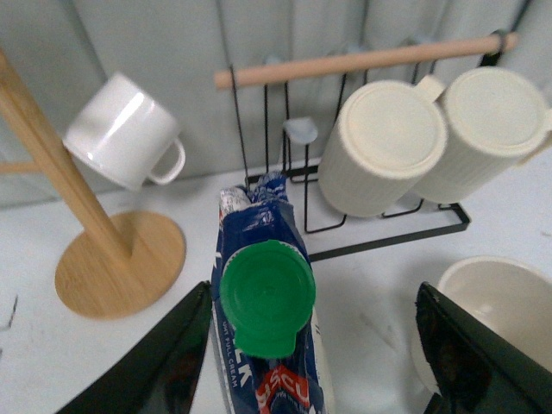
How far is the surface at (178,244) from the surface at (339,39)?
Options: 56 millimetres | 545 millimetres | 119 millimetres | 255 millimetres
255 millimetres
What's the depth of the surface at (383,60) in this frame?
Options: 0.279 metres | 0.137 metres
0.279 metres
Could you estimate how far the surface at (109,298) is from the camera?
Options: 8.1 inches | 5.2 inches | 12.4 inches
12.4 inches
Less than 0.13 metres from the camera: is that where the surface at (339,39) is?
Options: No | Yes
No
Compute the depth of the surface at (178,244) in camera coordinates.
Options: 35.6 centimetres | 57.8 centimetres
35.6 centimetres
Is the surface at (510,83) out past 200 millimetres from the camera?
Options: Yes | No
Yes
